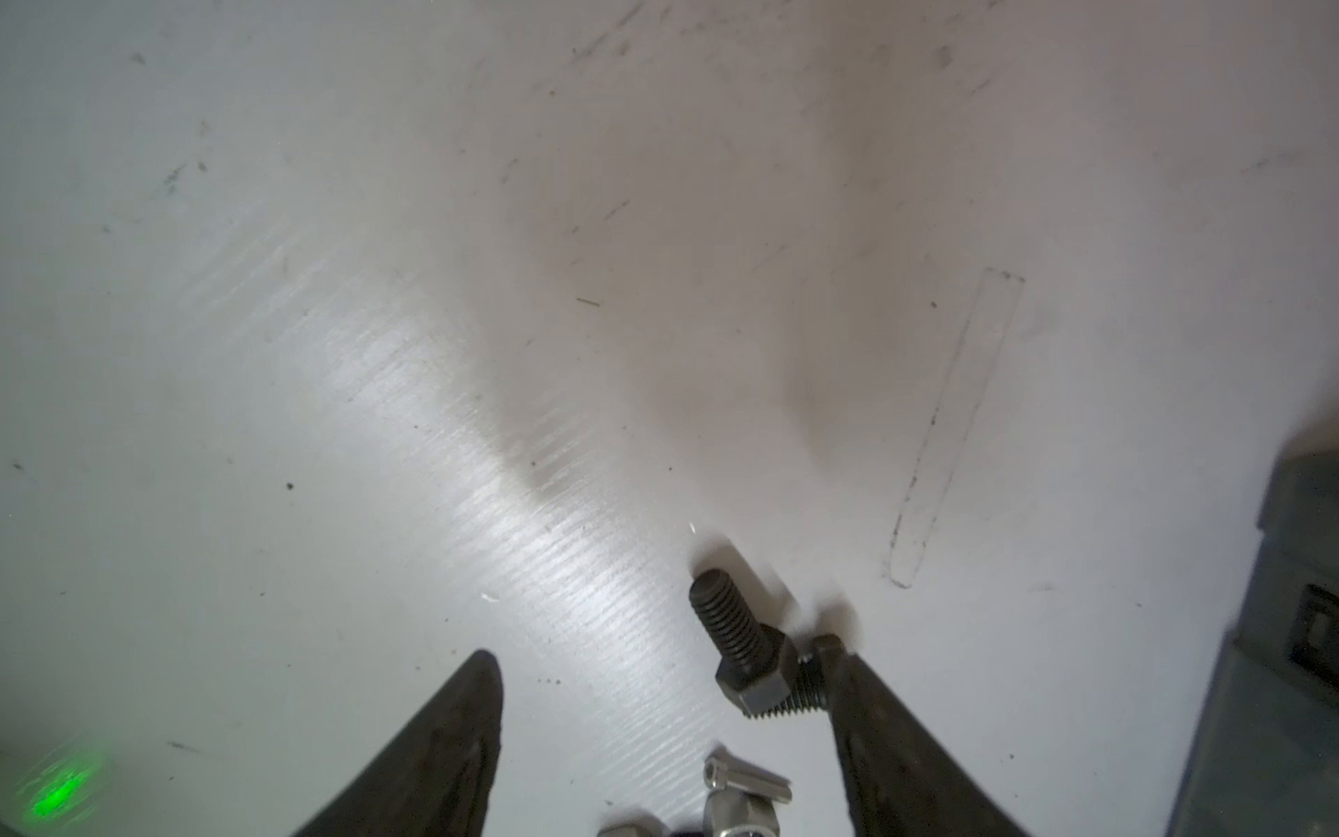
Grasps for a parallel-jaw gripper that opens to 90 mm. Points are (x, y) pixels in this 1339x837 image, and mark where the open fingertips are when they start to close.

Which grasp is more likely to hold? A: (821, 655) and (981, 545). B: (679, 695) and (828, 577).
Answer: B

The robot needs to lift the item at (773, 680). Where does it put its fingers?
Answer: [[699, 699], [793, 581]]

